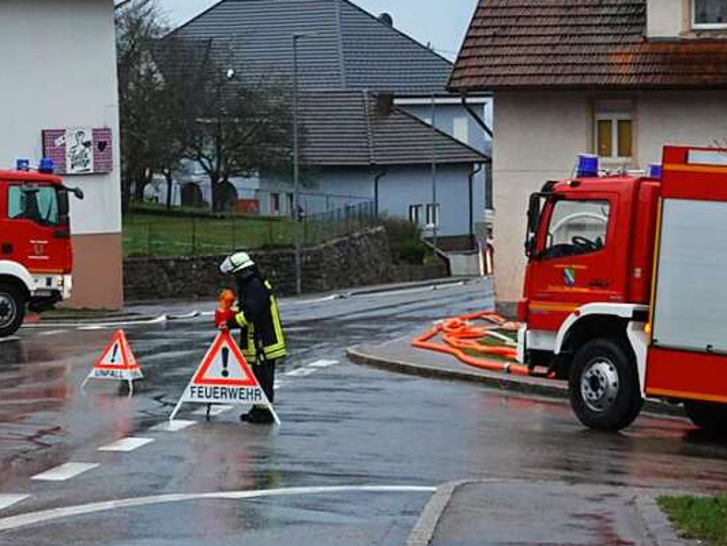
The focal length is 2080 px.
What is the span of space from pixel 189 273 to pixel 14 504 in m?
43.2

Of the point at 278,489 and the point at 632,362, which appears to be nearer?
the point at 278,489

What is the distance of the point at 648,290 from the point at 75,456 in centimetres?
740

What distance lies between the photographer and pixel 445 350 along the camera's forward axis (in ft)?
100

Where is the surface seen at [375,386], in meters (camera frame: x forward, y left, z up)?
(25.90, -0.14, -1.40)

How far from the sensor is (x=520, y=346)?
23644 mm

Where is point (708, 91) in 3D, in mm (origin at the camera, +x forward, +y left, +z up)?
(38207, -6242, 3283)

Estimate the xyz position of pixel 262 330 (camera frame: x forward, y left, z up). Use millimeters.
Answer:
(21263, 1034, -584)

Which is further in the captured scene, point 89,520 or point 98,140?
point 98,140

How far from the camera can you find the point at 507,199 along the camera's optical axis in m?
39.3

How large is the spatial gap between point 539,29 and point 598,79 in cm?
181

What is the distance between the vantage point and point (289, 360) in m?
30.2

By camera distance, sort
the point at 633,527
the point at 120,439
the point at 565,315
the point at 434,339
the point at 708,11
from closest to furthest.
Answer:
the point at 633,527
the point at 120,439
the point at 565,315
the point at 434,339
the point at 708,11

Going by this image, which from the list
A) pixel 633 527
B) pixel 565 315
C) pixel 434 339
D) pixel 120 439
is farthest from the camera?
pixel 434 339

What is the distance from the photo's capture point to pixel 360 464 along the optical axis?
17373 millimetres

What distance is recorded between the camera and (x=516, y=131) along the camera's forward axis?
129 ft

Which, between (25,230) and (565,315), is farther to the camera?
(25,230)

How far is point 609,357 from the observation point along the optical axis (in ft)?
72.6

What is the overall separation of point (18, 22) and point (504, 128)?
11797mm

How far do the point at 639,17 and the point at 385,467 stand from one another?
2337 centimetres

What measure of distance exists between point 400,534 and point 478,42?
2674 cm

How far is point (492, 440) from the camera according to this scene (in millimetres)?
20143

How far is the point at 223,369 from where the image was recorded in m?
20.7
